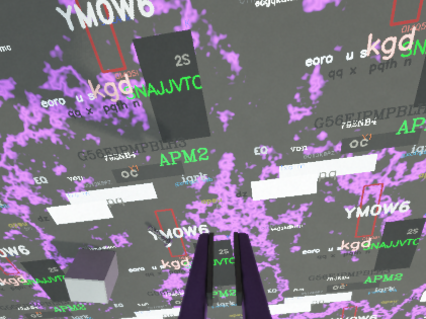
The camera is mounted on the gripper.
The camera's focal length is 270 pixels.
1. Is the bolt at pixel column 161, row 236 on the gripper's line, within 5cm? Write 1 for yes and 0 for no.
0
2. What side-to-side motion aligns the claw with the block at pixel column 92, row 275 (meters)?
Left 0.108m.
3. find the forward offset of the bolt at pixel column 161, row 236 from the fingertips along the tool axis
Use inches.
2.5in.
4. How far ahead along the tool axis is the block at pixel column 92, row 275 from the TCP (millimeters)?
40mm.
